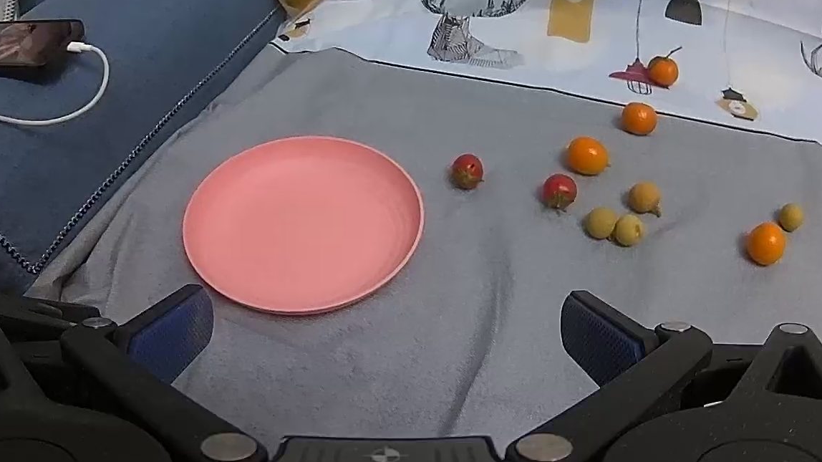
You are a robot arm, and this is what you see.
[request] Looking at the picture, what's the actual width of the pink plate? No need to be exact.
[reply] I'd estimate 20 cm.
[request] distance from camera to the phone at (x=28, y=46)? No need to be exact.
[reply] Its depth is about 38 cm.
